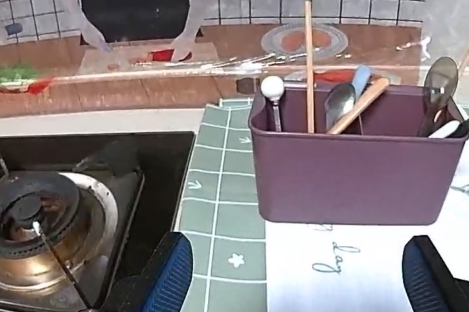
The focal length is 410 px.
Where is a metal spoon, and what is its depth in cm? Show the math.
Position in the image: (339, 102)
Opposite edges: (325, 114), (354, 87)
Apparent size = sqrt((354 - 325)^2 + (114 - 87)^2) = 40 px
True size: about 3.8 cm
Distance = focal length * true size / apparent size = 410 * 3.8 / 40 = 39.0 cm
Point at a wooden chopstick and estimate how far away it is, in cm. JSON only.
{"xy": [379, 84], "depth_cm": 37.0}
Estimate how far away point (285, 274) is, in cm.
33.2
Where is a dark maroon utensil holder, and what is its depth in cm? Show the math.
Position in the image: (379, 174)
Opposite edges: (253, 153), (460, 156)
Apparent size = sqrt((460 - 253)^2 + (156 - 153)^2) = 207 px
True size: about 18.0 cm
Distance = focal length * true size / apparent size = 410 * 18.0 / 207 = 35.7 cm
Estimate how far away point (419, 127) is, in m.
0.399
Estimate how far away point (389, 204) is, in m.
0.366
